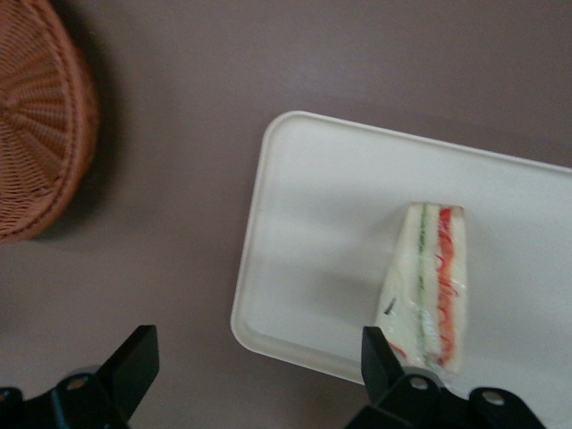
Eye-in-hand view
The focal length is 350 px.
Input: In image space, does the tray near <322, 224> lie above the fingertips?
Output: Yes.
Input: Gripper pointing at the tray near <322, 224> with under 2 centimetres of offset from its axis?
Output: no
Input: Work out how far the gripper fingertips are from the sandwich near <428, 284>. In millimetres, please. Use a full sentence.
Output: Measured from the fingertips, the sandwich near <428, 284> is 171 millimetres away.
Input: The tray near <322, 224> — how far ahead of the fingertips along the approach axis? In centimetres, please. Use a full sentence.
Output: Projected onto the approach axis, the distance from the fingertips to the tray near <322, 224> comes to 19.0 centimetres.
